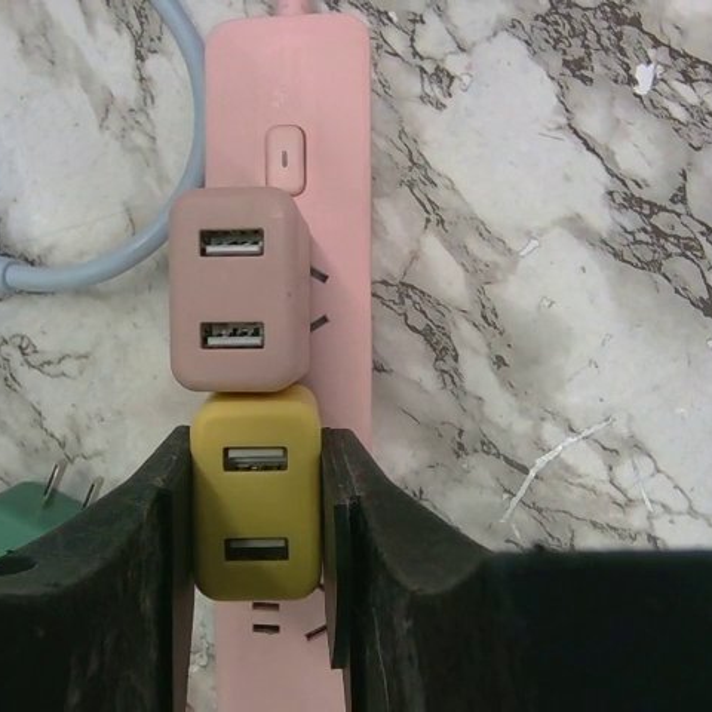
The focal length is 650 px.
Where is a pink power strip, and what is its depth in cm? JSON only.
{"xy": [335, 178], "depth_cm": 16.6}
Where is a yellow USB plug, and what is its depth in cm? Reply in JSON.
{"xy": [255, 490], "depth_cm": 12.4}
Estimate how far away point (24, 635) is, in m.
0.047
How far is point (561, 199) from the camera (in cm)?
18.7
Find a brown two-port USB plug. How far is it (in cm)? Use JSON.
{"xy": [238, 289], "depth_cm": 12.4}
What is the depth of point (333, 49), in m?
0.164
